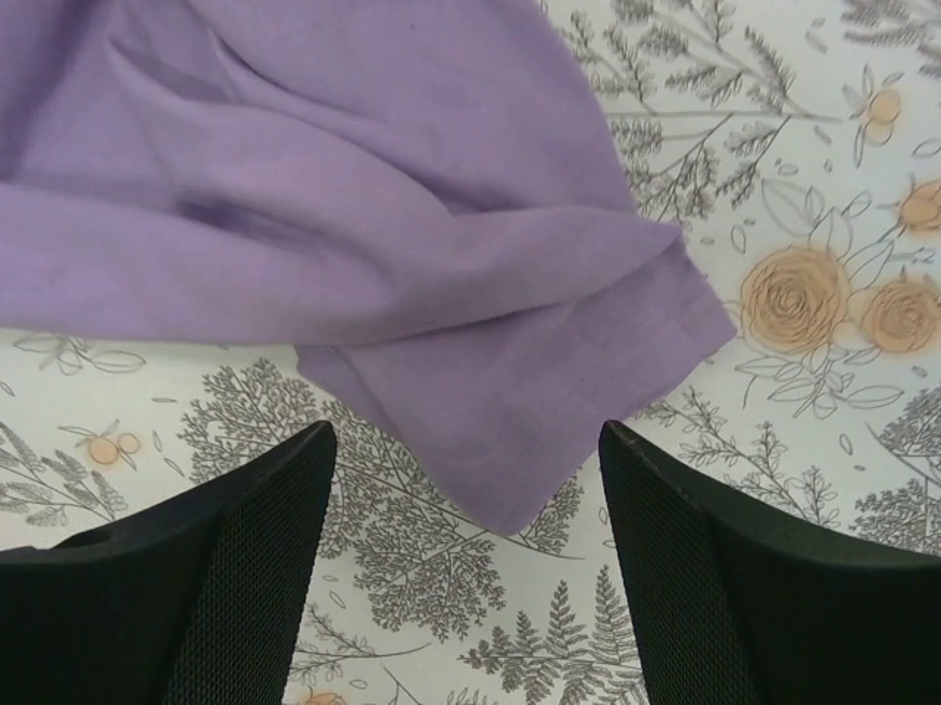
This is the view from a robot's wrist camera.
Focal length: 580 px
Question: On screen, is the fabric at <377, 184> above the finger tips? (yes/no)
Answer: yes

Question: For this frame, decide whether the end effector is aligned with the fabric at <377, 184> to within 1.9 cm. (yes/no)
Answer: no

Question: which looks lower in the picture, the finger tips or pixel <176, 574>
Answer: pixel <176, 574>

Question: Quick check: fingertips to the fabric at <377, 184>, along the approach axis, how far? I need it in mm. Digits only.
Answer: 70

